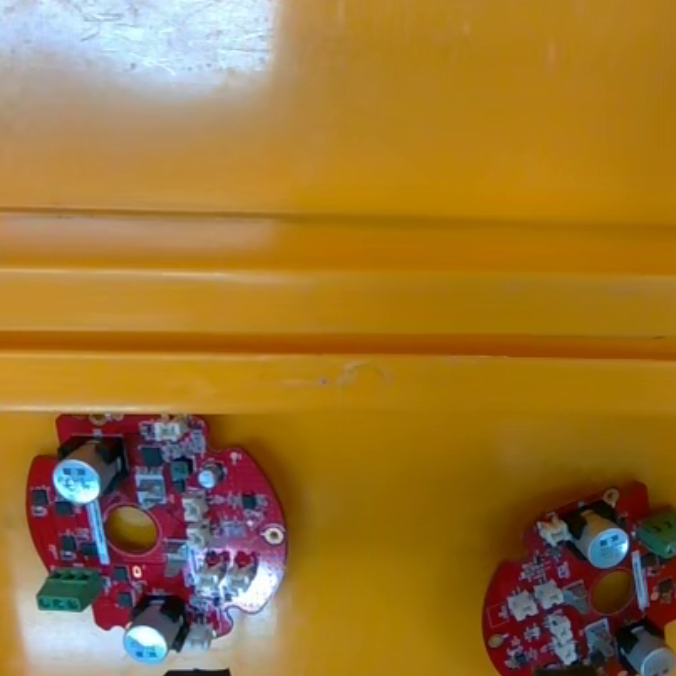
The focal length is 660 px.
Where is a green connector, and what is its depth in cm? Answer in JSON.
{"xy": [62, 589], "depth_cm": 22.4}
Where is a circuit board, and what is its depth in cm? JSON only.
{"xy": [552, 604], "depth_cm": 24.0}
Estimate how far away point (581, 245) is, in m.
0.197
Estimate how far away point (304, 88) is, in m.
0.193
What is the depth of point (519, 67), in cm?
19.6
